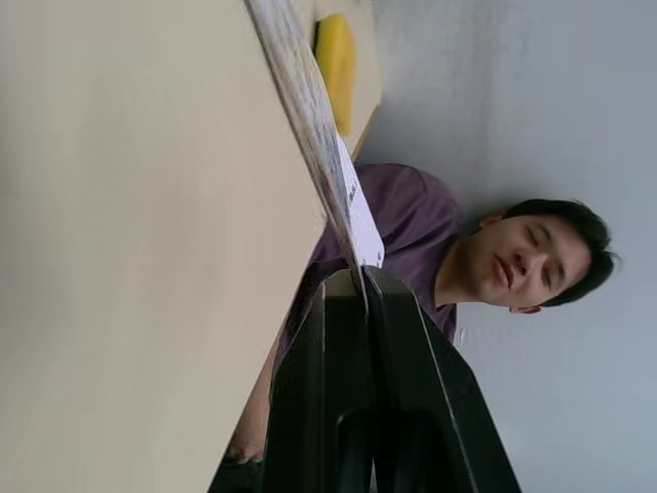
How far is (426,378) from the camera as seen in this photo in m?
0.061

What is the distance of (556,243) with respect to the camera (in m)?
0.694

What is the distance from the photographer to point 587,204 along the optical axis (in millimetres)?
779

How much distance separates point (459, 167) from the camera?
0.816 m

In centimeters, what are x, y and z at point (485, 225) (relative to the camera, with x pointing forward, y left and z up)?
(77.4, -30.7, 3.9)

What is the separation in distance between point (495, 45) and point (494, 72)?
4.4 cm

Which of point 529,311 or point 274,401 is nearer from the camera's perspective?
point 274,401

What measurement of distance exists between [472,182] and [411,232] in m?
0.185

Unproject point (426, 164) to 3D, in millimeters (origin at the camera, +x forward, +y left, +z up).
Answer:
(828, -209, 165)

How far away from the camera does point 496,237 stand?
28.88 inches

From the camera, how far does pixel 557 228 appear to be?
0.705 metres

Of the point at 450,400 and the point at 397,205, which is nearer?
the point at 450,400

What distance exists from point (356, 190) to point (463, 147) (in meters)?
0.772

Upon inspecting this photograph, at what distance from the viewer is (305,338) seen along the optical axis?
2.71 inches

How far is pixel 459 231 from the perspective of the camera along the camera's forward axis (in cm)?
85.4

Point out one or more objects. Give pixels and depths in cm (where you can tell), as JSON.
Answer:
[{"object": "paper tag", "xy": [317, 135]}, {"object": "purple shirt", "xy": [410, 227], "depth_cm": 75.1}]

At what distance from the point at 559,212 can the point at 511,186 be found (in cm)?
10.3
